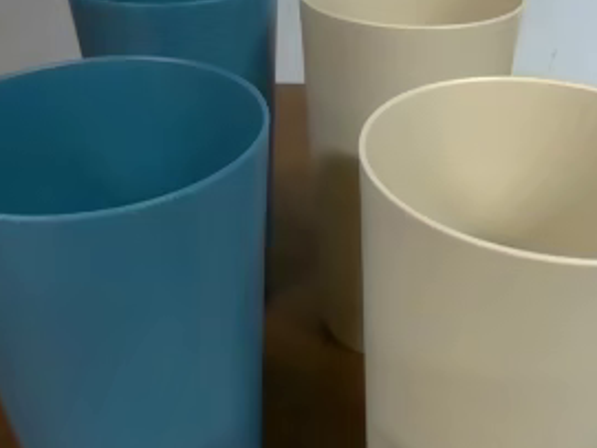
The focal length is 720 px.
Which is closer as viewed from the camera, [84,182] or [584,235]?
[584,235]

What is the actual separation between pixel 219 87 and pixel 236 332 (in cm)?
7.2

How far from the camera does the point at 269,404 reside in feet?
1.073

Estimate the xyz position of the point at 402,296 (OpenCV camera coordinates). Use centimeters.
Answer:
(2.2, 1.5, 15.4)

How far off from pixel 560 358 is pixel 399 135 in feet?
0.246

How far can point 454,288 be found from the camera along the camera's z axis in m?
0.141

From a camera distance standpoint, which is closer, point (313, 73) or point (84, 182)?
point (84, 182)

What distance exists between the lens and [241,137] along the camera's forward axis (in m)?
0.209

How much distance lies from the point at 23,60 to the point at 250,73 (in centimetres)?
44.9

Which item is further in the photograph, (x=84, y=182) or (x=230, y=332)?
(x=84, y=182)

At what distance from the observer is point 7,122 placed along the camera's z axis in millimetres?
209

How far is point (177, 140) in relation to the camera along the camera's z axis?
0.230 metres

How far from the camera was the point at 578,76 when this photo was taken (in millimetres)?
609

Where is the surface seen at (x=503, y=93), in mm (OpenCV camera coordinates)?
(59, -38, 202)

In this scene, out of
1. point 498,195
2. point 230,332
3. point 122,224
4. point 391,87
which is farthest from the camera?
point 391,87

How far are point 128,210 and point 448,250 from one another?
0.217ft

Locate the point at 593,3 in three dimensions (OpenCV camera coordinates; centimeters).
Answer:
(24.6, -18.3, 57.2)

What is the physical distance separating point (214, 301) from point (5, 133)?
0.083 m

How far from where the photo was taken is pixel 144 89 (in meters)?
0.224

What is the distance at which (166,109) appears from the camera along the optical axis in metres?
0.226

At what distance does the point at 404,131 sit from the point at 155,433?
104mm

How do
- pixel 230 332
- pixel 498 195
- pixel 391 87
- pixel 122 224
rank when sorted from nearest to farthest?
pixel 122 224 → pixel 230 332 → pixel 498 195 → pixel 391 87

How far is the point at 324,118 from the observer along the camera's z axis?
28.7 cm
